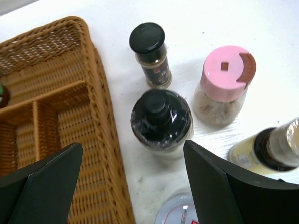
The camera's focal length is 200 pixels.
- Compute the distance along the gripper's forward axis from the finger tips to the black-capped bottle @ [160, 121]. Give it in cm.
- 2.6 centimetres
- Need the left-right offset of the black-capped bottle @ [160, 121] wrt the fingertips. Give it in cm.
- right: 2.4 centimetres
